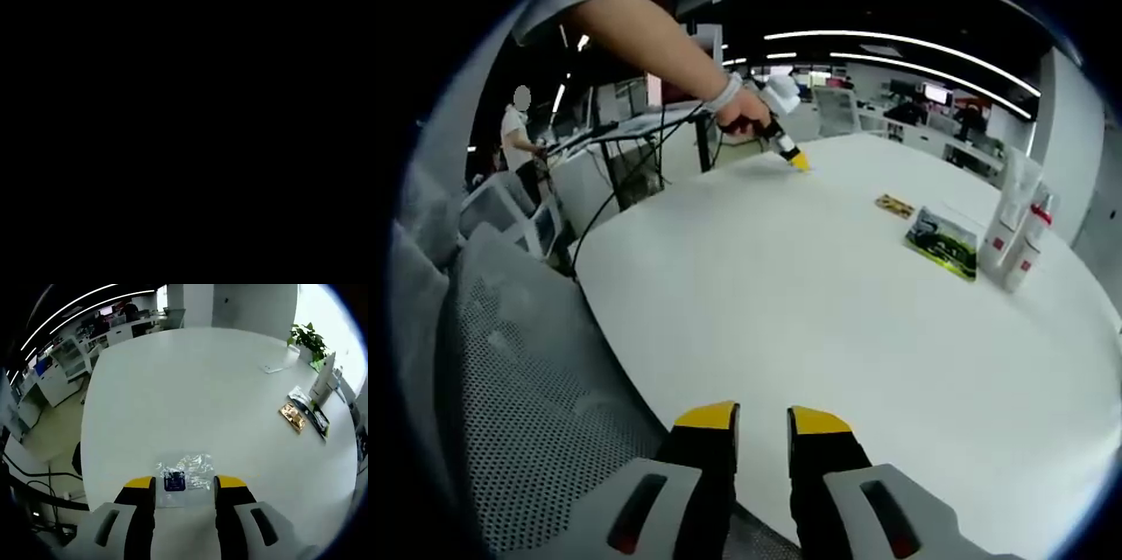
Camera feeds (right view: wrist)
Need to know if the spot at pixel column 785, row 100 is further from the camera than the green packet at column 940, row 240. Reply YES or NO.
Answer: YES
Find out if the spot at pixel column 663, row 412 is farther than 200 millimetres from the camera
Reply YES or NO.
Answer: NO
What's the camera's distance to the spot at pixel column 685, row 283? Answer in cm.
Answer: 24.2 centimetres
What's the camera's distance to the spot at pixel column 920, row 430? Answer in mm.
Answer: 135 millimetres
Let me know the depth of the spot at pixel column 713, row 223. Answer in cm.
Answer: 32.1 centimetres
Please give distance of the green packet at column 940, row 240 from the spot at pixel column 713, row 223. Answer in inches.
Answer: 12.8 inches
